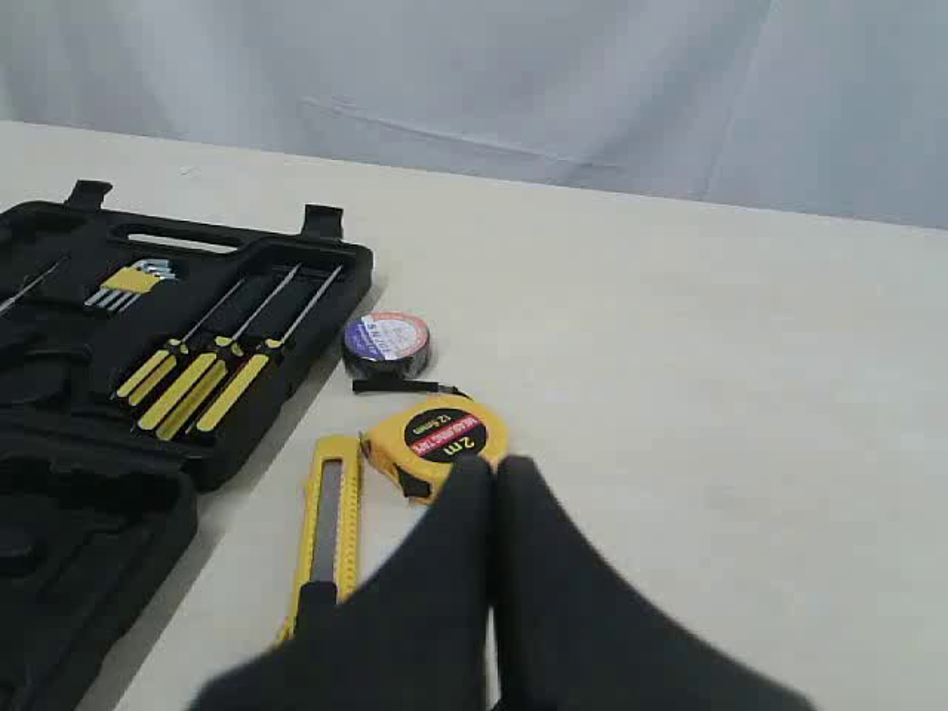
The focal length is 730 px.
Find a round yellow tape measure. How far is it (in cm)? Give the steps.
Location: (416, 448)
Opposite edges: (386, 473), (493, 412)
Apparent size = √((493 - 386)² + (473 - 412)²) = 123 px
Physical size ≈ 6.2 cm
Distance from the camera = focal length × physical size / apparent size = 730 × 6.2 / 123 = 36.8 cm
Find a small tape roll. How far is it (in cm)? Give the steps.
Location: (387, 344)
Opposite edges: (344, 345), (430, 345)
Apparent size = 430 - 344 = 86 px
Physical size ≈ 5.0 cm
Distance from the camera = focal length × physical size / apparent size = 730 × 5.0 / 86 = 42.4 cm
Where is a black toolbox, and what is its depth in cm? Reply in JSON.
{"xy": [97, 495], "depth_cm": 32.4}
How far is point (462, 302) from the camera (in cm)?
49.7
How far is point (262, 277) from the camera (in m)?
0.487
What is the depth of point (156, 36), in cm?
101.3
